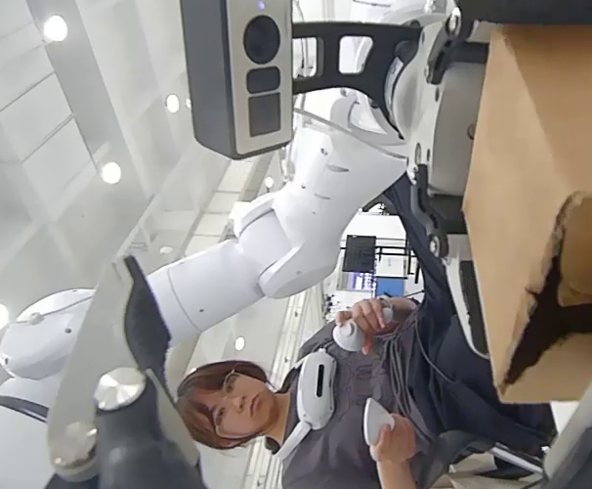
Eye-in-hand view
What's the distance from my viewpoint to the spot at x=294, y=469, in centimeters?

The spot at x=294, y=469 sits about 96.1 cm away.

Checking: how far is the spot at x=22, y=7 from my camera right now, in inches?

Approximately 201.5 in.

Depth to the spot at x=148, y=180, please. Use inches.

263.1 in from the camera.

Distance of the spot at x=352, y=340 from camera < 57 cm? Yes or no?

no

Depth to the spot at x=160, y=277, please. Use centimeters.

58.1 cm, roughly.

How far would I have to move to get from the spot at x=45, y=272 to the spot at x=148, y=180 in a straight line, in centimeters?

About 180.7 cm.

